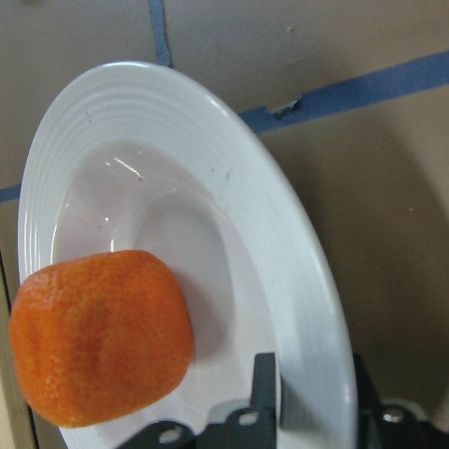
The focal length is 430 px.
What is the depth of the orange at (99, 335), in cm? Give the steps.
Real size ≈ 6.3 cm
Edges: (80, 258), (120, 416)
Size in pixels = sqrt((120 - 80)^2 + (416 - 258)^2) = 163 px
Distance = focal length * real size / size in pixels = 430 * 6.3 / 163 = 16.6 cm
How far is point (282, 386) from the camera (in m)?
0.121
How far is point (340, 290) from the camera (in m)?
0.155
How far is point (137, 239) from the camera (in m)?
0.209
